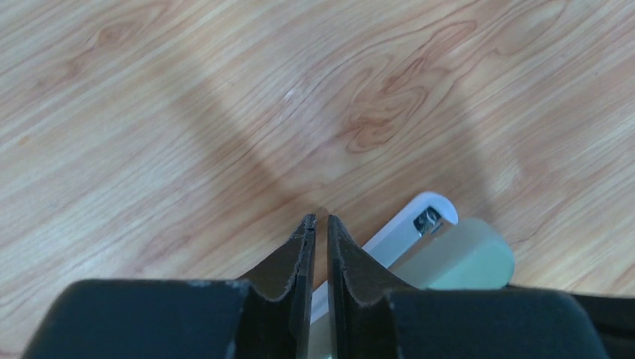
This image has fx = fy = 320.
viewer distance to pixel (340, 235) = 115 millimetres
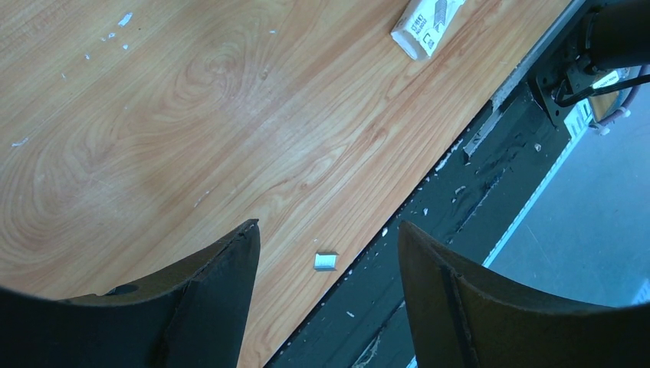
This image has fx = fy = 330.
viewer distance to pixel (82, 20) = 161 millimetres
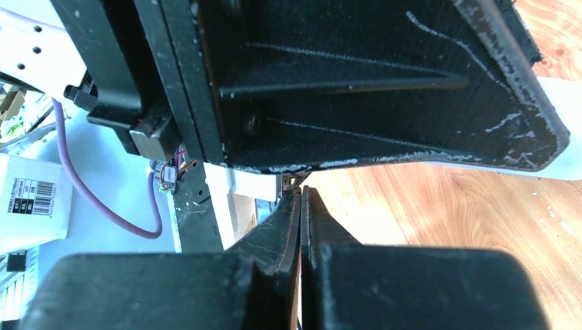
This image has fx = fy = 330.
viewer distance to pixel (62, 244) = 552 millimetres
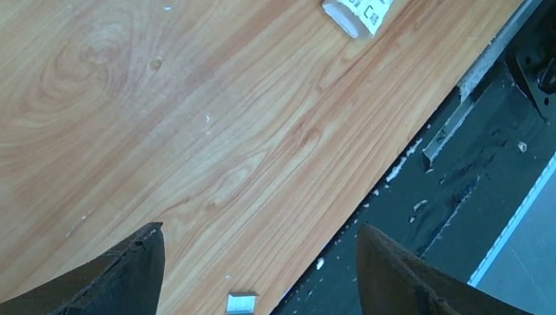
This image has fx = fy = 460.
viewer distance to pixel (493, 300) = 90 millimetres
